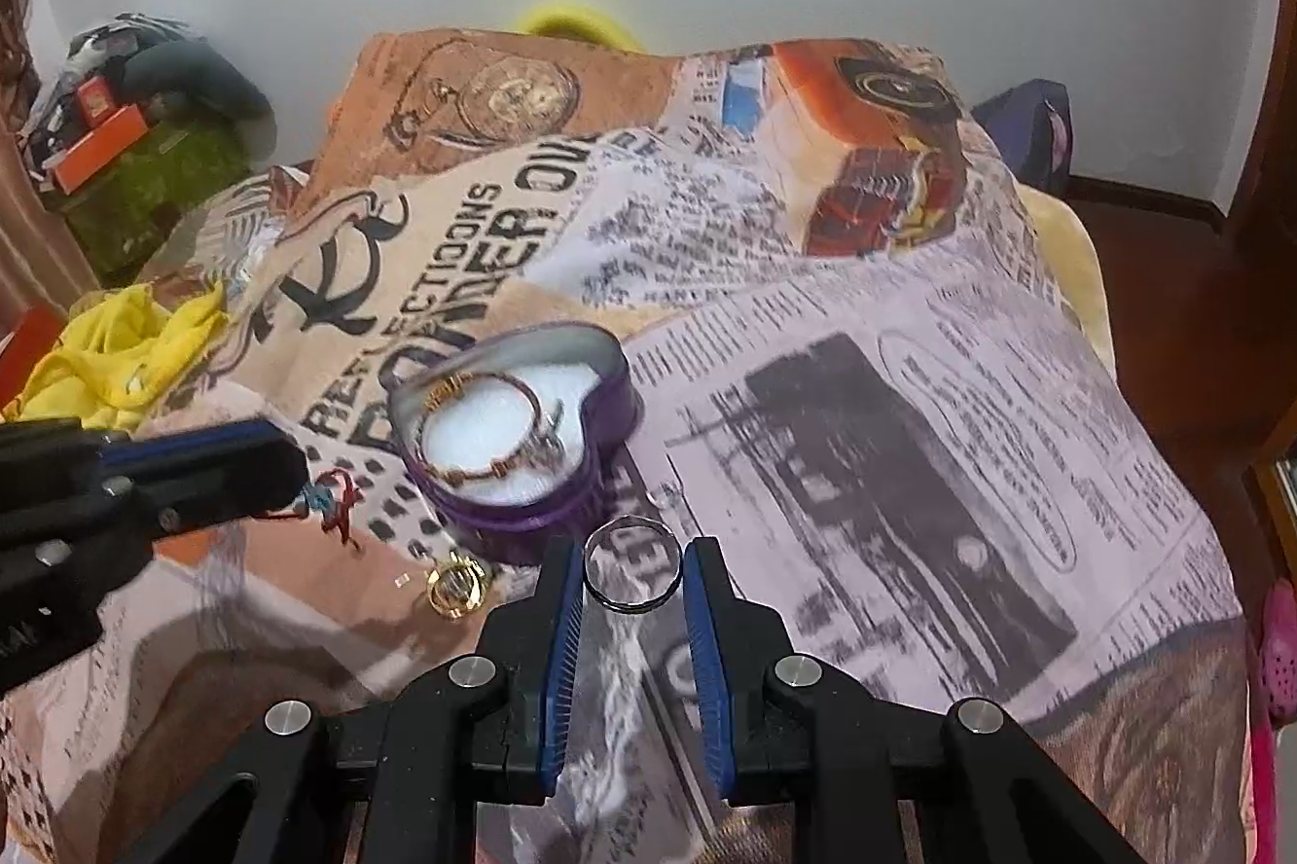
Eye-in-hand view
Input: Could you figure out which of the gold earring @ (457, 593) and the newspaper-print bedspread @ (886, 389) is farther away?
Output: The newspaper-print bedspread
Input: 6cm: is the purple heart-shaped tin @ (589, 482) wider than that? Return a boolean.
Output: True
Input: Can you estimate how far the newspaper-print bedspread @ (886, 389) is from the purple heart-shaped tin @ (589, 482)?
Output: 131mm
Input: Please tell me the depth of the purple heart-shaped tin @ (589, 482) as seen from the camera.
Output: 201mm
